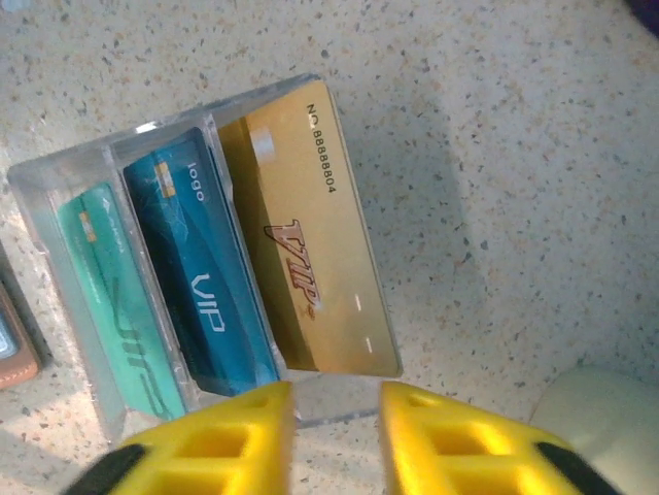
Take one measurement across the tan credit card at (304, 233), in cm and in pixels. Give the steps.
True size ≈ 8.5 cm
Edges: (271, 103), (340, 372)
Apparent size = √((340 - 271)² + (372 - 103)²) = 278 px
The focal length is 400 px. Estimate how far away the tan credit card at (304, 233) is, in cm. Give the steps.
Distance = focal length × true size / apparent size = 400 × 8.5 / 278 = 12.2 cm
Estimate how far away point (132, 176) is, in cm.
14.4
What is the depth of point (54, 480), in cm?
18.2
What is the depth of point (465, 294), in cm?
18.7
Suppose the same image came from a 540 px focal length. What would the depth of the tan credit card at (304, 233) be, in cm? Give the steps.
Distance = focal length × true size / apparent size = 540 × 8.5 / 278 = 16.5 cm
